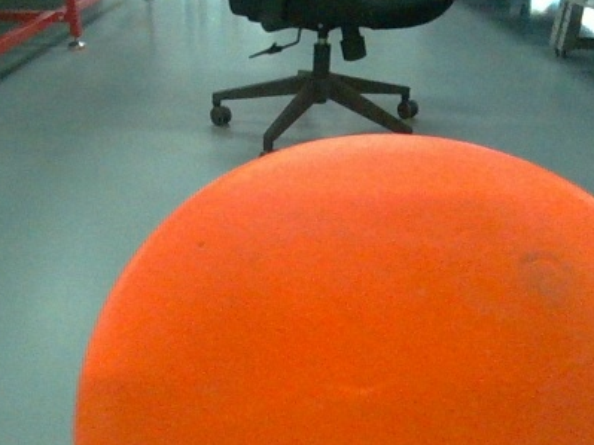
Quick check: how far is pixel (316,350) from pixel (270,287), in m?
0.011 m.
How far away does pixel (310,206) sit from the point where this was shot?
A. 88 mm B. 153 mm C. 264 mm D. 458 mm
A
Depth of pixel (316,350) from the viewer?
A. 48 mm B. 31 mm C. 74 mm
C
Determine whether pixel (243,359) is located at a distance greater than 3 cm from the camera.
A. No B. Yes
B
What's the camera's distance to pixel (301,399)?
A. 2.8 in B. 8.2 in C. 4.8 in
A
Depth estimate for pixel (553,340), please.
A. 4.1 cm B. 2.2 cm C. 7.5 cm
C
